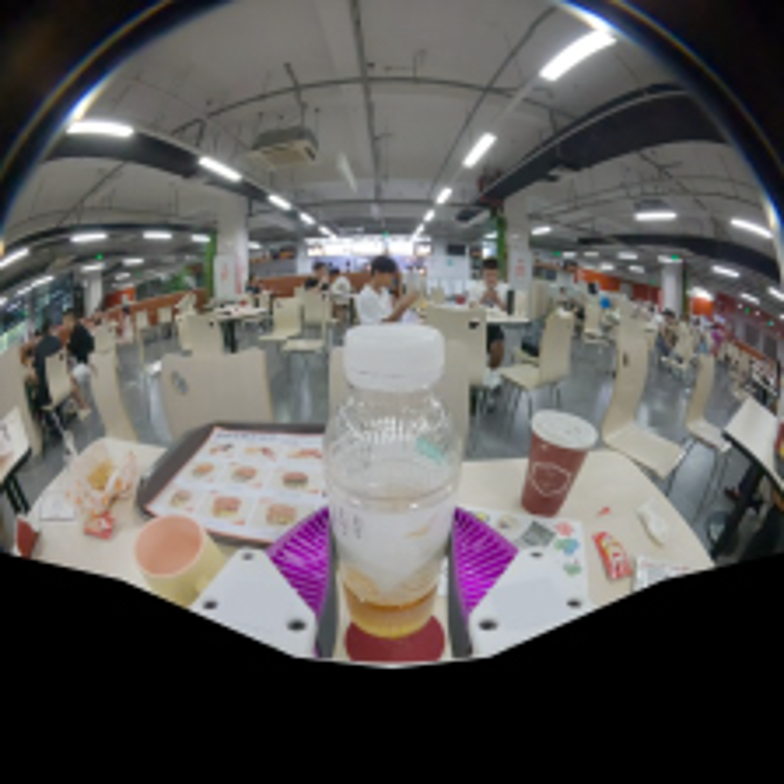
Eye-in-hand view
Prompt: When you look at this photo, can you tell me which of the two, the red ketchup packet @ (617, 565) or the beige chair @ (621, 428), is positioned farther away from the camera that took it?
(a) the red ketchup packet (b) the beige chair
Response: (b)

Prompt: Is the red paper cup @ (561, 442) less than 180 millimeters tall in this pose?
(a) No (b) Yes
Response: (b)

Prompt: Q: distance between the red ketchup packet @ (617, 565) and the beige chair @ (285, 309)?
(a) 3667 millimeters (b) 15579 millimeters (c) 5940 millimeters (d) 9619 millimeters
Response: (a)

